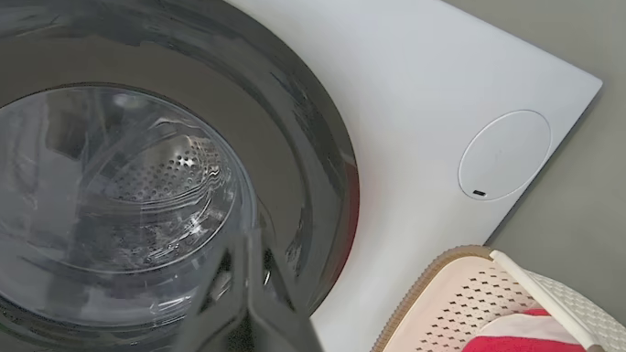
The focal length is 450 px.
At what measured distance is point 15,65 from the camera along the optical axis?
297 mm

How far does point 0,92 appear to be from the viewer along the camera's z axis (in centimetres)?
30.7

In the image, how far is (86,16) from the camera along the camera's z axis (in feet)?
0.95

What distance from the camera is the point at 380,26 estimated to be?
380mm

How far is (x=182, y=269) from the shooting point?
1.570 feet

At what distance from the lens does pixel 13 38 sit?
0.942ft

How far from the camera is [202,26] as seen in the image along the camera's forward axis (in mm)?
313

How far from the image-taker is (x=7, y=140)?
35.9 centimetres

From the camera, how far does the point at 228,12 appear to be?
0.32m
